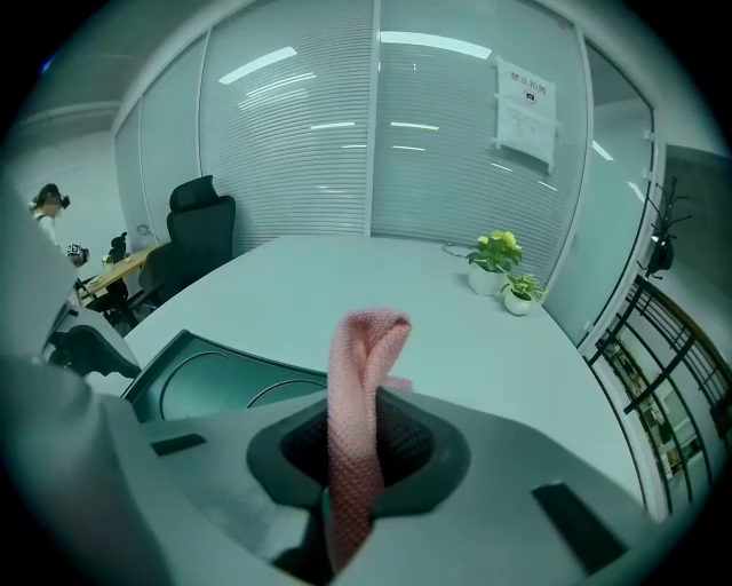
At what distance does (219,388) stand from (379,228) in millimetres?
788

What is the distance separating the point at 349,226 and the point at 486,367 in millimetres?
750

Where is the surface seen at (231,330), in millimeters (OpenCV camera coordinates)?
(-222, 53, 240)

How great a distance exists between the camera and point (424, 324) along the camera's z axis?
27.9cm

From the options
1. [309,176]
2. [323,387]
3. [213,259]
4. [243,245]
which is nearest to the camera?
[323,387]

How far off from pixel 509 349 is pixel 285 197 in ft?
3.221

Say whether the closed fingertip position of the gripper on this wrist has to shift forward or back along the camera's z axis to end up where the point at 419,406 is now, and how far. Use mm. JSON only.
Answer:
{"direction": "back", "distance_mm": 36}

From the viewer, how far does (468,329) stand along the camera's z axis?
0.272 meters

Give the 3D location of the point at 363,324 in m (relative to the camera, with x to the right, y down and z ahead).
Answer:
(-0.002, 0.015, 0.099)

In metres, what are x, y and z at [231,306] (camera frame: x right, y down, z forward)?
(-0.271, 0.017, 0.296)

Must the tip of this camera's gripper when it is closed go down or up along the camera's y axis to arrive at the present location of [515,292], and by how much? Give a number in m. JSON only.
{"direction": "up", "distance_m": 0.064}

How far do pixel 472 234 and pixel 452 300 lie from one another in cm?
54.6

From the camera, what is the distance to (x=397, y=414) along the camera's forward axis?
0.237 feet

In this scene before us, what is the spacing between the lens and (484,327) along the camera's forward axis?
0.274 m

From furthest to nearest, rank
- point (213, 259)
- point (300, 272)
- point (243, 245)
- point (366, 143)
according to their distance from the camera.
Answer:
point (243, 245) → point (213, 259) → point (366, 143) → point (300, 272)

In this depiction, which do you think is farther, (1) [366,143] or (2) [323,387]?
(1) [366,143]

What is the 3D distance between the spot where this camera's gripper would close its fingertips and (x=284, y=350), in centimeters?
15.5

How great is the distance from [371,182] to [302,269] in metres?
0.490

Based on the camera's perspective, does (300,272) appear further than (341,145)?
No

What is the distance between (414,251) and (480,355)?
46.5 cm

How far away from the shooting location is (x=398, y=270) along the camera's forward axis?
0.456 m

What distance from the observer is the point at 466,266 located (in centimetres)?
52.4

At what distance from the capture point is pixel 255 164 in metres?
0.641

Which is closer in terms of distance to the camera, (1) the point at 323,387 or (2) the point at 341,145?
(1) the point at 323,387

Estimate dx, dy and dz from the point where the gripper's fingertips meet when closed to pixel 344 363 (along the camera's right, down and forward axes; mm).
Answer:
(-4, -20, -22)

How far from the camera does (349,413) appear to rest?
69 millimetres

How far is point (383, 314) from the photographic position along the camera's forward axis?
3.89 inches
